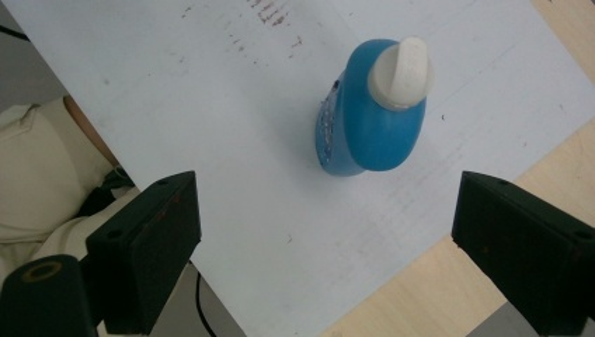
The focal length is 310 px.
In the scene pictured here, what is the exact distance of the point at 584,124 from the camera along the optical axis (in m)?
0.36

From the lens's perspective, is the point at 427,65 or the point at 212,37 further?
the point at 212,37

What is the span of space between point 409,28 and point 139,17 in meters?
0.31

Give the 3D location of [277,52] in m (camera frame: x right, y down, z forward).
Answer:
(-0.022, -0.133, 0.348)

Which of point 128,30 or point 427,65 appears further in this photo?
point 128,30

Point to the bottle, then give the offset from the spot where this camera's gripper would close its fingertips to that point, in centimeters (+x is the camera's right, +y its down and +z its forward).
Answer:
(372, 120), offset (3.6, -3.7, 6.8)

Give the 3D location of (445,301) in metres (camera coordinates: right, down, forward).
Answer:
(0.171, 0.151, 0.347)

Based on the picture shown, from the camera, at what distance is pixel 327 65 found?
1.149 feet

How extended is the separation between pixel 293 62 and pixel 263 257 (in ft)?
0.73

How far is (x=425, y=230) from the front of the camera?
346 millimetres

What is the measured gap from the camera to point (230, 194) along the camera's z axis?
339mm

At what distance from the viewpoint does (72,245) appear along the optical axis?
0.46m

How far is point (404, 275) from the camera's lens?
0.34 m

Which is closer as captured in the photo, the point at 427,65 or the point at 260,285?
the point at 427,65

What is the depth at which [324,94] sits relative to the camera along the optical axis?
348 millimetres

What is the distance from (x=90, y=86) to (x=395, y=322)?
432 mm

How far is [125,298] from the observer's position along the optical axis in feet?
0.21

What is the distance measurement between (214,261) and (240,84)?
199mm
